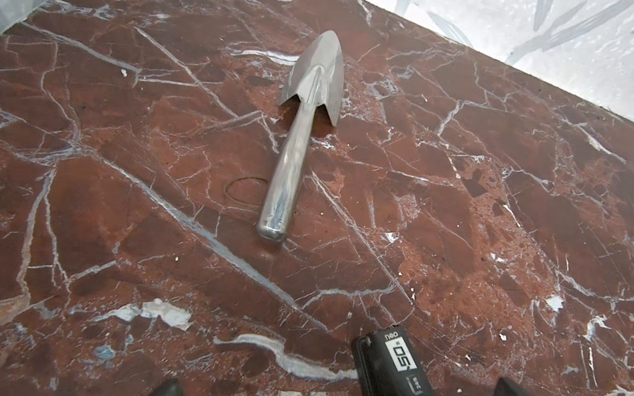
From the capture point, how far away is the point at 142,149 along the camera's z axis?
0.882ft

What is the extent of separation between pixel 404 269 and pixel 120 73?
306mm

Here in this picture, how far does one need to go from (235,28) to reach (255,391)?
350mm

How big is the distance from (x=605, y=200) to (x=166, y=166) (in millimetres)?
509

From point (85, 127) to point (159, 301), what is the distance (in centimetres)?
15.3

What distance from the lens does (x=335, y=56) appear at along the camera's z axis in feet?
1.247

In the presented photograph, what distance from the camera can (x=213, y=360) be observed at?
20.1cm

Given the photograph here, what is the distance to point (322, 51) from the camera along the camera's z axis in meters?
0.374

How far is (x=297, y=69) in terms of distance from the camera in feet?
1.149

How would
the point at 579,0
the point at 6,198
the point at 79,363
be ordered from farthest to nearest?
the point at 579,0 > the point at 6,198 > the point at 79,363

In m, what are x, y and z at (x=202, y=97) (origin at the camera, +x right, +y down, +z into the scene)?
(-0.108, -0.089, 0.313)

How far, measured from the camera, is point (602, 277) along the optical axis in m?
0.310

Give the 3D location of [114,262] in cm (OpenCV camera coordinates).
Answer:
(-13.7, 4.2, 21.9)

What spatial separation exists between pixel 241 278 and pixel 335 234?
85 millimetres

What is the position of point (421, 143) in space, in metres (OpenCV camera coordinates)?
(0.120, -0.057, 0.351)

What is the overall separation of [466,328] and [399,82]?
0.283 m

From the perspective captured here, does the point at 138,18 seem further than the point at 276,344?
Yes

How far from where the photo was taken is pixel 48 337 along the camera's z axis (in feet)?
0.624

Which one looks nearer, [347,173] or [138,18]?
[347,173]

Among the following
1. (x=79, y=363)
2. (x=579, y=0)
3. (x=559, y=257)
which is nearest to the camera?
(x=79, y=363)

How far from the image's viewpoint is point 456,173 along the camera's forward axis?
34.0 centimetres

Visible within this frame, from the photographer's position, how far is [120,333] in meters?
0.198

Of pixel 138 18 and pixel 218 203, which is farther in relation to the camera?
pixel 138 18
